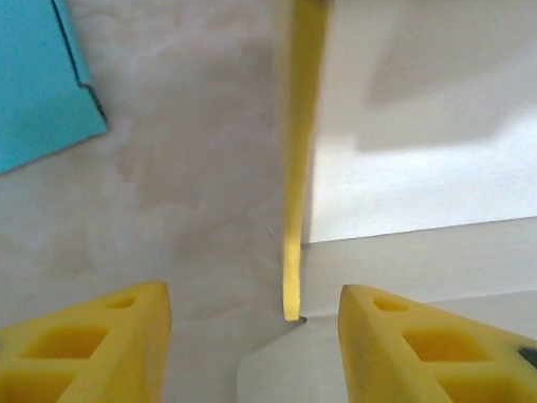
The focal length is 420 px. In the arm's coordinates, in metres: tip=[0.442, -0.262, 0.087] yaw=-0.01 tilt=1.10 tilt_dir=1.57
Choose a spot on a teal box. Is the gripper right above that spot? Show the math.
Teal box: pixel (7, 93)
Spot straight below the gripper: (256, 365)
Offset right in the picture ≈ -0.117 m
Offset up in the picture ≈ 0.110 m
Picture right, in the arm's axes = (cos(yaw), sin(yaw)) = (cos(-0.01), sin(-0.01)) = (1.000, -0.010)
Picture up, in the arm's axes = (-sin(yaw), cos(yaw)) = (0.010, 1.000)
Move = offset right × picture right + offset up × picture up = -0.117 × (1.000, -0.010) + 0.110 × (0.010, 1.000) = (-0.116, 0.111) m
New position = tip + move = (0.442, -0.262) + (-0.116, 0.111) = (0.326, -0.151) m
Distance to move = √((-0.116)² + 0.111²) = 0.161 m
Lined up (within 0.02 m)? 0.161 ≥ 0.02, so no
